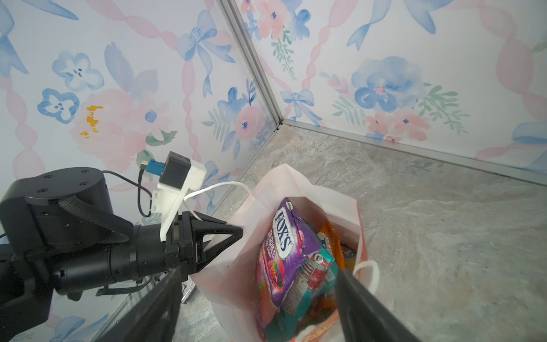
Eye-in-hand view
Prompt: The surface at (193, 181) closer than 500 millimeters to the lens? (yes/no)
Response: Yes

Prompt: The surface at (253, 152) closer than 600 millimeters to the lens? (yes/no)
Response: No

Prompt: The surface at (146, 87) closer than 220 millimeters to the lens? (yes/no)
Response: No

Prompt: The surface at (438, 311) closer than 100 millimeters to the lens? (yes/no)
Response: No

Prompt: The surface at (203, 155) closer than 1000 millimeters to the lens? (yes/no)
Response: Yes

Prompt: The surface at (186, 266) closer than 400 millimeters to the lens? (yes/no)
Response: Yes

